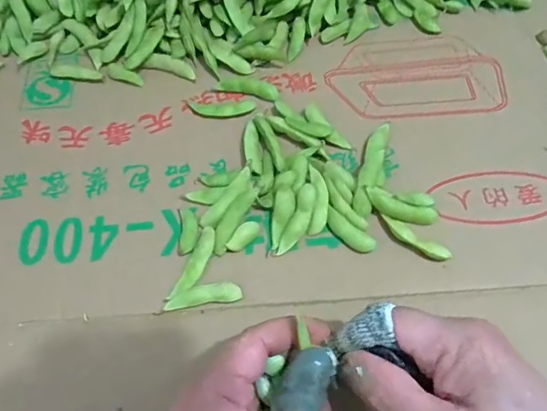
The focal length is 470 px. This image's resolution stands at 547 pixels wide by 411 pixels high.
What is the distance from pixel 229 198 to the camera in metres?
0.322

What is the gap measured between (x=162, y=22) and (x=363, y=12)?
0.175m

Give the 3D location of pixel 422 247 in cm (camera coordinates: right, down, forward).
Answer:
(9.5, 2.7, 31.0)

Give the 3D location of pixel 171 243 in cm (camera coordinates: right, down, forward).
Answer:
(-6.9, 2.6, 31.8)

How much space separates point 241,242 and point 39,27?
0.899 feet

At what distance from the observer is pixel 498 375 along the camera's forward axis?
203 millimetres

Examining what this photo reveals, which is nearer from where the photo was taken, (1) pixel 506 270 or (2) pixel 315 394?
(2) pixel 315 394

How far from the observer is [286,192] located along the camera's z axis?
0.327 meters

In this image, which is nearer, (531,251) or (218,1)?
(531,251)

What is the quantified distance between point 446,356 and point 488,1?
34.3cm

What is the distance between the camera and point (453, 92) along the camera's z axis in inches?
15.35

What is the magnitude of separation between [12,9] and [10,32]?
2.2 centimetres

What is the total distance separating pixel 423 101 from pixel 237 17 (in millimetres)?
169

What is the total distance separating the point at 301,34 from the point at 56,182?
234 millimetres

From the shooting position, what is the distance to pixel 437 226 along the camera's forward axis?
328 millimetres

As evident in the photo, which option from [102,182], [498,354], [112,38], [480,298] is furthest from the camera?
[112,38]

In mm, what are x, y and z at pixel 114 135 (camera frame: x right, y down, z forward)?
(-125, -54, 363)

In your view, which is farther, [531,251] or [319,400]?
[531,251]

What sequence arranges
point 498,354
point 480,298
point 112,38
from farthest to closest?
point 112,38 → point 480,298 → point 498,354

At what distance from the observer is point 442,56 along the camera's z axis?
1.339 ft

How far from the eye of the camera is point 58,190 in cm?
33.7

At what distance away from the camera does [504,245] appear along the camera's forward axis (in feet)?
1.052

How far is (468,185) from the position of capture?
0.343 meters
